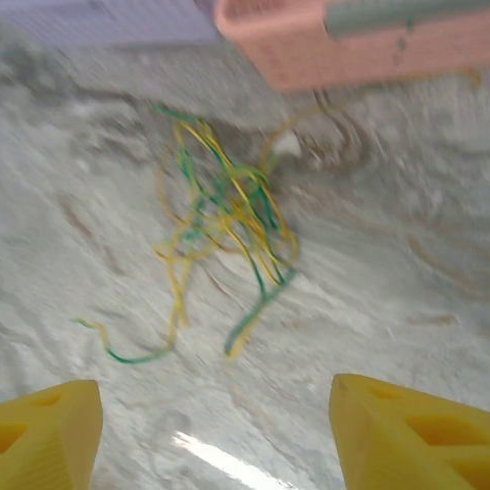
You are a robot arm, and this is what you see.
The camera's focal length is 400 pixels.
Q: how far left-right is the pink basket at (283, 35) relative to the hand
A: 3.9 cm right, approximately.
Q: Teleop check — nudging the hand 8.5 cm forward, would it still be short of the pink basket at (283, 35)? Reply YES or NO.
A: YES.
Q: Should the gripper go up or down in the onboard camera view so it's aimed squarely at the pink basket at (283, 35)?
A: Head up to aim at the pink basket at (283, 35).
